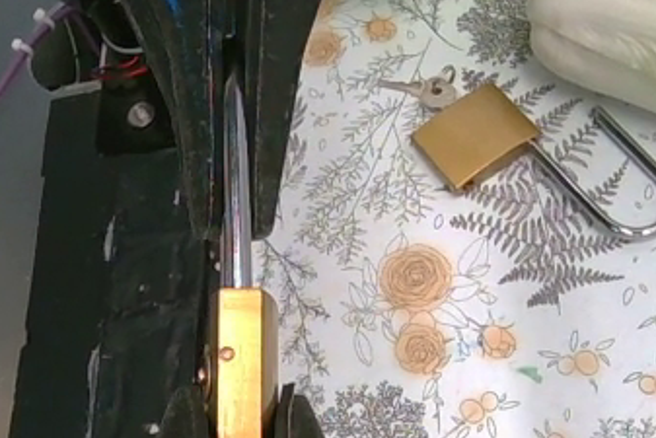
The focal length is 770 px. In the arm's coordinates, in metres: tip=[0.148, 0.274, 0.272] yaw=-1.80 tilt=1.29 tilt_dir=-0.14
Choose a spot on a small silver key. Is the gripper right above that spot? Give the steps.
Small silver key: at (435, 92)
Going straight down, the gripper lands at: (248, 408)
Gap right in the picture: about 0.039 m
Gap up in the picture: about 0.259 m
Picture right, in the arm's axes = (cos(yaw), sin(yaw)) = (cos(-1.80), sin(-1.80)) = (-0.227, -0.974)
Picture up, in the arm's axes = (-sin(yaw), cos(yaw)) = (0.974, -0.227)
Move = gap right * picture right + gap up * picture up = 0.039 * (-0.227, -0.974) + 0.259 * (0.974, -0.227) = (0.243, -0.097) m
Goal = tip + move = (0.148, 0.274) + (0.243, -0.097) = (0.391, 0.177) m
Length of the move = sqrt(0.243^2 + (-0.097)^2) = 0.262 m
Lined up (within 0.02 m)? 0.262 >= 0.02, so no
